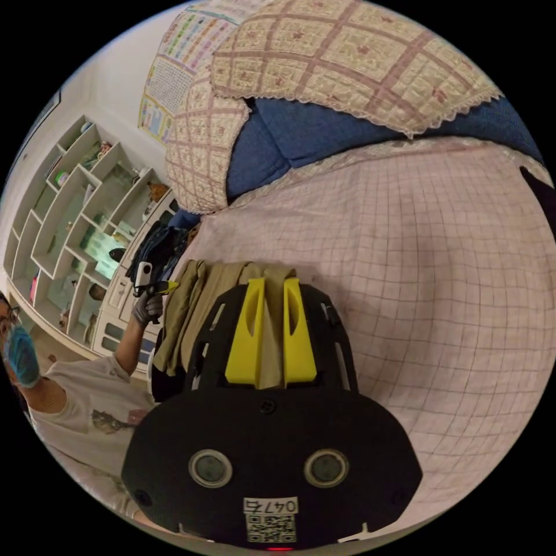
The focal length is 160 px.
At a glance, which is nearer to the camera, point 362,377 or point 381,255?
point 362,377

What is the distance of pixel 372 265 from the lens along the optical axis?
0.507 feet

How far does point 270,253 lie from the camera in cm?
27.9

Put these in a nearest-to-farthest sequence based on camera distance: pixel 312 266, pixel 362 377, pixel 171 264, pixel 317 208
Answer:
pixel 362 377 → pixel 312 266 → pixel 317 208 → pixel 171 264

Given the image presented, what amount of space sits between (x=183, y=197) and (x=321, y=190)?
36.49 inches

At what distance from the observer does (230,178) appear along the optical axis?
52.4 centimetres

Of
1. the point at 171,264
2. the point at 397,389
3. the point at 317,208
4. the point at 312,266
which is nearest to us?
the point at 397,389

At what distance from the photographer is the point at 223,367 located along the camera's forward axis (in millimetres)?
61

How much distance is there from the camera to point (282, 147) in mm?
389

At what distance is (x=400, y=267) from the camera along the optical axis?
5.33 inches

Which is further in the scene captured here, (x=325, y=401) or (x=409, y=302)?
(x=409, y=302)

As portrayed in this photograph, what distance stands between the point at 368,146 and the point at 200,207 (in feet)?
2.70

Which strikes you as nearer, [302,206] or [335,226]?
[335,226]

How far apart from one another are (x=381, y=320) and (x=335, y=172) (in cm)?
30.2

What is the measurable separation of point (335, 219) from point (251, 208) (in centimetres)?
29.3

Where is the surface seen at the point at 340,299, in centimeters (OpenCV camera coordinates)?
(6.4, 1.9, 16.2)

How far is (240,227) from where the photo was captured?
42.6 cm

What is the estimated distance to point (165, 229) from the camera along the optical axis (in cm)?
72.9

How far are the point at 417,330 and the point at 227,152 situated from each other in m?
0.65

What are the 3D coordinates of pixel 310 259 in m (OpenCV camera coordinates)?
(0.042, -0.030, 0.214)

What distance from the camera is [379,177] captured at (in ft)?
0.65

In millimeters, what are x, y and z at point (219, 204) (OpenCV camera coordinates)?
(-275, -357, 677)

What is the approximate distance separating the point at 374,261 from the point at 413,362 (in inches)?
4.16
